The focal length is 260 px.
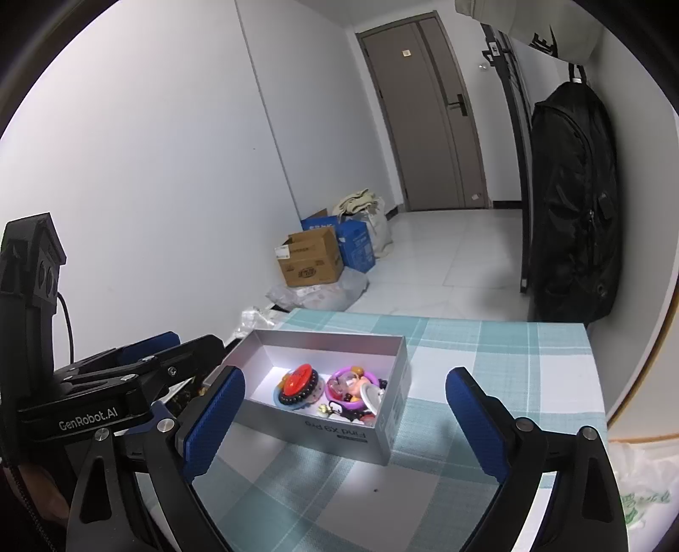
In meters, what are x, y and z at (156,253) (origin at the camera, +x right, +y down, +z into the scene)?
(-0.704, -0.155, 0.783)

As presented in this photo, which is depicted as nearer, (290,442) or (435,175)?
(290,442)

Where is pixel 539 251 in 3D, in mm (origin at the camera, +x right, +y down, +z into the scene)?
(361, -81, 385)

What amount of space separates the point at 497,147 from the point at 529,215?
151.9 cm

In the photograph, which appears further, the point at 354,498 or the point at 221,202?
the point at 221,202

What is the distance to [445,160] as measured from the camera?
80.97 inches

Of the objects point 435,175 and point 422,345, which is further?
point 435,175

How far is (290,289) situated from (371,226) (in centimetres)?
63.7

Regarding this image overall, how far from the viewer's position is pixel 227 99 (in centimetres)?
89.8

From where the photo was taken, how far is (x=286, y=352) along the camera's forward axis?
0.975 feet

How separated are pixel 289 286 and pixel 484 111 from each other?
2.145m

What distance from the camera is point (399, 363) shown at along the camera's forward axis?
20.3cm

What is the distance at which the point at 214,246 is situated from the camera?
0.997 metres

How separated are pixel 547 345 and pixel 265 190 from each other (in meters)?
1.291

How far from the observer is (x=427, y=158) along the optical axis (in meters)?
2.133

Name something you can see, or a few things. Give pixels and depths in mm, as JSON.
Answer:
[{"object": "silver box", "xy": [339, 433], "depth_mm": 167}]

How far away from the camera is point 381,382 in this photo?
25.0cm

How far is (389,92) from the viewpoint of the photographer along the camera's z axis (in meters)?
1.913
